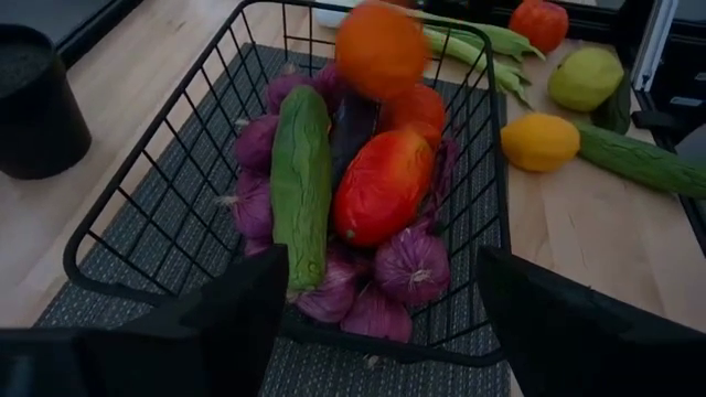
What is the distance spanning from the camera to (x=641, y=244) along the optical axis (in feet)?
1.123

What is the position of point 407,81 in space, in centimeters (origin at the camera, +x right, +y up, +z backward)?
(4.3, 9.9, -29.2)

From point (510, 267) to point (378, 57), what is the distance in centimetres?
22.7

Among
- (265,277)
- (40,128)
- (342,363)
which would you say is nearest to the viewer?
(265,277)

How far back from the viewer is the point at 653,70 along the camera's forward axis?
0.477 metres

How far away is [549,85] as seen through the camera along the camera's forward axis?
0.442m

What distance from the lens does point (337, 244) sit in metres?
0.239

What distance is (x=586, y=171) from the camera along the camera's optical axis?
1.284ft

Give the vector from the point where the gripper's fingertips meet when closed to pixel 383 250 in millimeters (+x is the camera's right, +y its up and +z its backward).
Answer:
(8, -12, -121)

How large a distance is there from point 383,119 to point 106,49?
388mm

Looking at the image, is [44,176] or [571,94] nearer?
[44,176]

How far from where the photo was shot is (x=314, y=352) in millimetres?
265

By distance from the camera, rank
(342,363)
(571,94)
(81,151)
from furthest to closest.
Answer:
(571,94)
(81,151)
(342,363)

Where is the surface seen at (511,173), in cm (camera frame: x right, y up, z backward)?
(16.7, 3.1, -38.1)

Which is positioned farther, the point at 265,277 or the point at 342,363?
the point at 342,363

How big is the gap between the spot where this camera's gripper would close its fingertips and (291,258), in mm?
107

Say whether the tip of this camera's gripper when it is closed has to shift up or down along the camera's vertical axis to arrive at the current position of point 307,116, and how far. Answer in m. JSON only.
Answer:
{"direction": "up", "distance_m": 0.077}

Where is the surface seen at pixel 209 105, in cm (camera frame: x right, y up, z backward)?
(-16.6, 11.0, -40.3)

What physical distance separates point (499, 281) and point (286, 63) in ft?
1.308

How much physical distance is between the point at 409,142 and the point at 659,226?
0.289 m

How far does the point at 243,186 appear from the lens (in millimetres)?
259

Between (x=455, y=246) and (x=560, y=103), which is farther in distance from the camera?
(x=560, y=103)

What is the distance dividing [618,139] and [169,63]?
0.533 metres

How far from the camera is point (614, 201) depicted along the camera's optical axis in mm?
370

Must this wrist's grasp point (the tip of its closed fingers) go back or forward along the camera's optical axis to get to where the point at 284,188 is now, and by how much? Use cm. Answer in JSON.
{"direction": "forward", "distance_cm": 10.7}

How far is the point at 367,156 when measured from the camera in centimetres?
25.4

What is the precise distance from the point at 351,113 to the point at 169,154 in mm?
198
